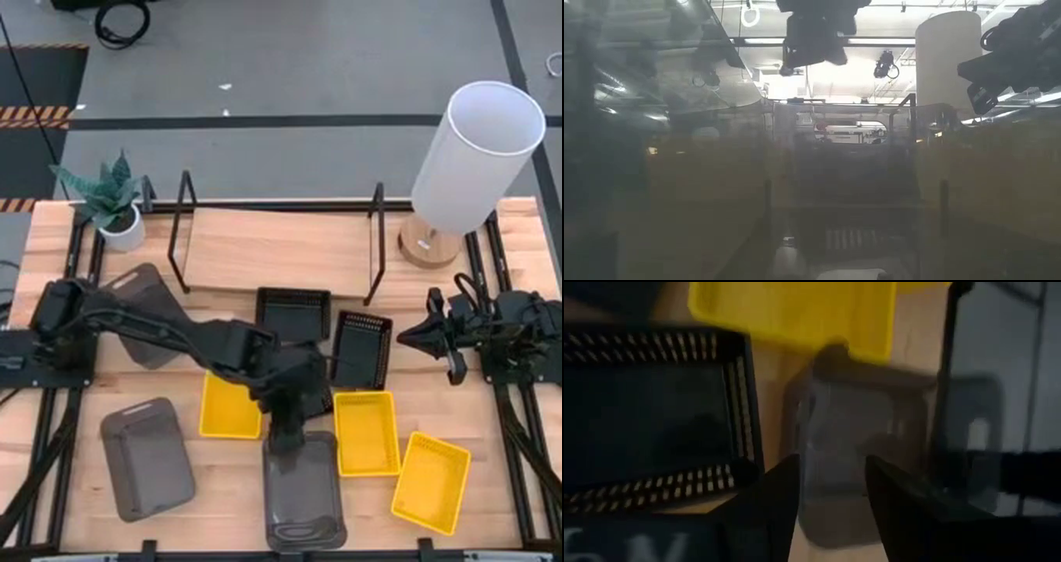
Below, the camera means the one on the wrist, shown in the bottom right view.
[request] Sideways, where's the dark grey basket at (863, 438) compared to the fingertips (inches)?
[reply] 1.6 inches to the right.
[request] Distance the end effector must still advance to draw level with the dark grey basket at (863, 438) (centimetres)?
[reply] 14.8 centimetres from the fingertips.
